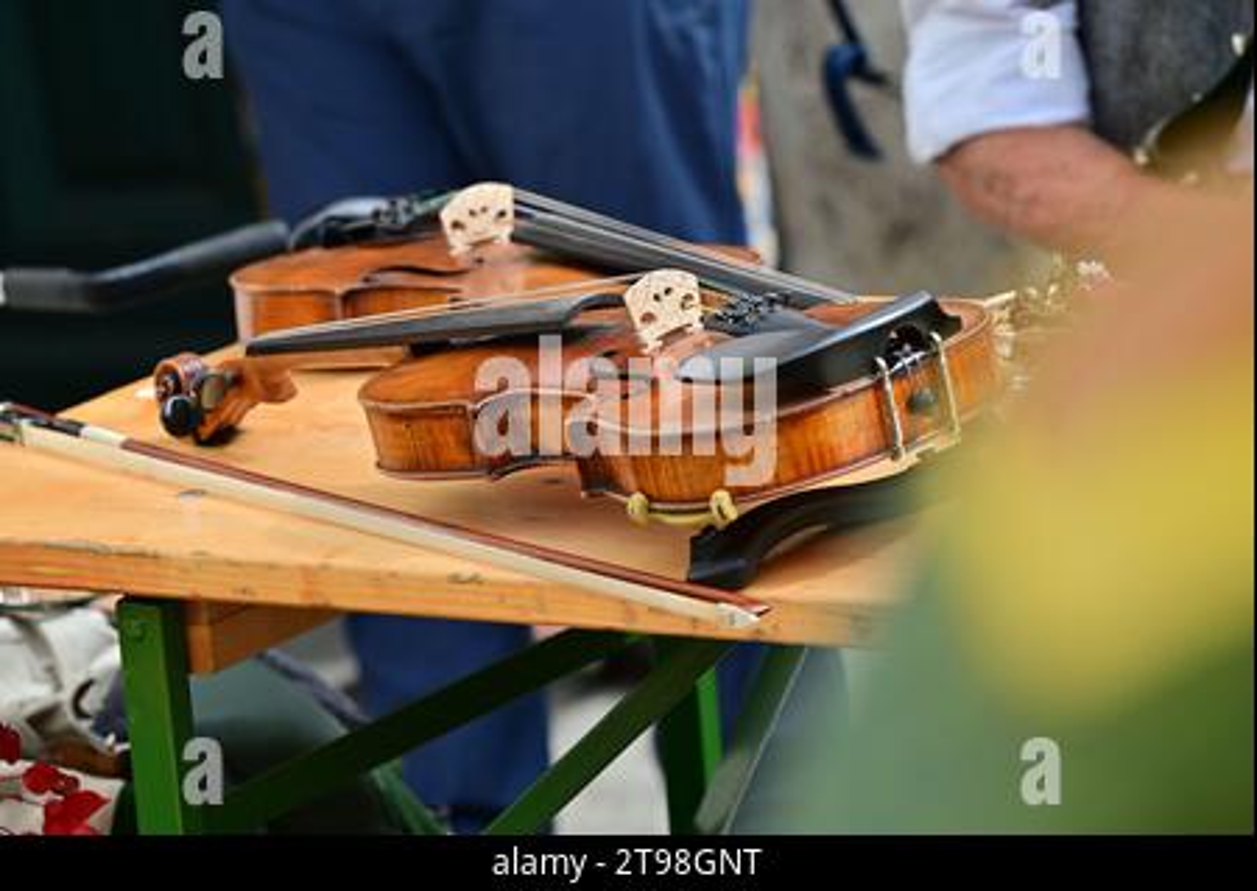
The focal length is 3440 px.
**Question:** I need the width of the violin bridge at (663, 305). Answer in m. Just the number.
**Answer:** 0.04

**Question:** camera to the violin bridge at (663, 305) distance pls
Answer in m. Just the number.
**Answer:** 1.60

